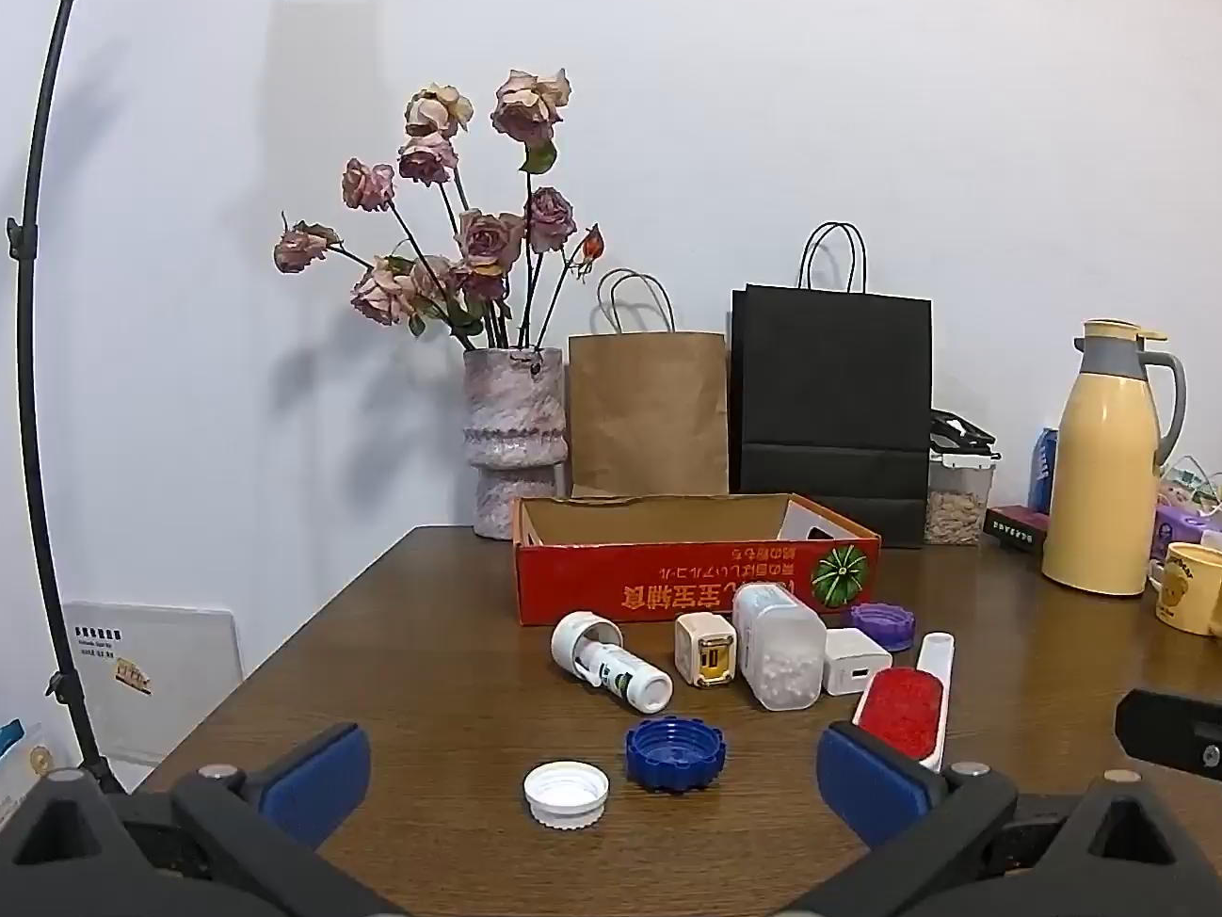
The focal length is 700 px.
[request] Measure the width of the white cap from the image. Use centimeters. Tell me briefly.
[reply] The white cap: about 4.1 cm.
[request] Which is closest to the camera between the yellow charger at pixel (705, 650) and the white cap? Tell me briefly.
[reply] The white cap is in front.
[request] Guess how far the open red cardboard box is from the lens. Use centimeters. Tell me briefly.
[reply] Somewhere near 59.3 cm.
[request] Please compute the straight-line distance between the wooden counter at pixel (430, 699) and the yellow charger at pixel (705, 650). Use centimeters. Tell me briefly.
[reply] Around 18.9 cm.
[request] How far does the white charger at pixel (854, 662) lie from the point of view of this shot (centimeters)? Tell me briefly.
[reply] It's about 45.5 cm away.
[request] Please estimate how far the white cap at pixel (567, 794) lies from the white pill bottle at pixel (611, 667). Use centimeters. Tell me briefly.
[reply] Somewhere around 13.9 cm.
